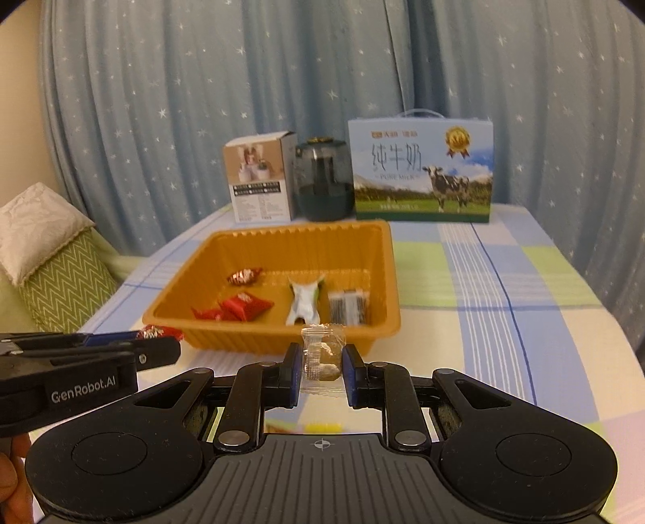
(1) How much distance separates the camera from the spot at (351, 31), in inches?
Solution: Depth: 20.4 in.
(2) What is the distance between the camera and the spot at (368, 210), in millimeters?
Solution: Looks like 590 mm.
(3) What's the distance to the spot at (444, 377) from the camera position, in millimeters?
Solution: I'd estimate 84 mm.
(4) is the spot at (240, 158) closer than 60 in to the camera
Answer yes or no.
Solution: yes
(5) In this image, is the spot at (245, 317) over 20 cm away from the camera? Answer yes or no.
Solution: yes
